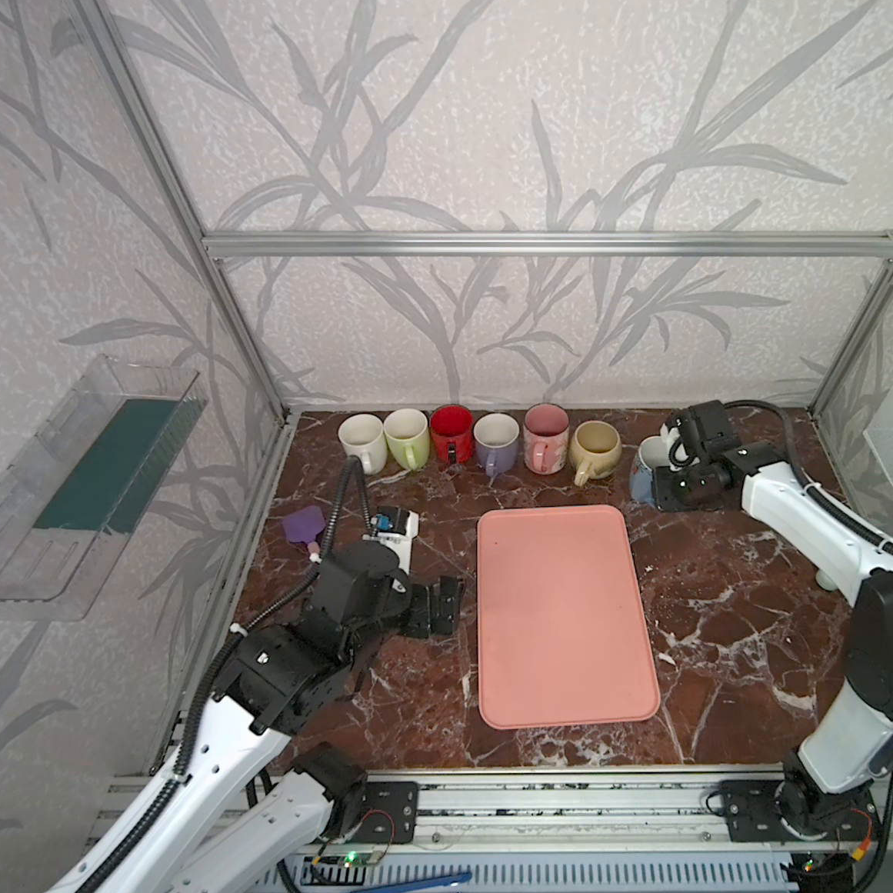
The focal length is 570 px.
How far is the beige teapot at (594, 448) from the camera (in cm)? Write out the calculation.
True size ≈ 11.5 cm
Edge pixels: (594, 419), (594, 478)
Apparent size = 478 - 419 = 59 px
Distance = focal length · true size / apparent size = 570 · 11.5 / 59 = 111.1 cm
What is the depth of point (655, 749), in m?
0.81
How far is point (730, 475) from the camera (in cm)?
65.8
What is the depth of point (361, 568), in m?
0.51
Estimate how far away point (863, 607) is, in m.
0.48
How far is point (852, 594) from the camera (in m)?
0.52
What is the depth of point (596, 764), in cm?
79.5
